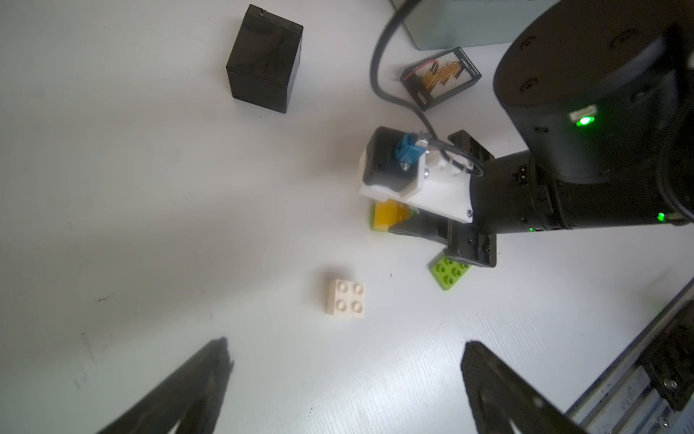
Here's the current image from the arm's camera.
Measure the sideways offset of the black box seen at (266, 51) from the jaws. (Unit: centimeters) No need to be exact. left by 9 cm
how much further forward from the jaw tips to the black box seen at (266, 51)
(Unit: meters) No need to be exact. 0.27 m
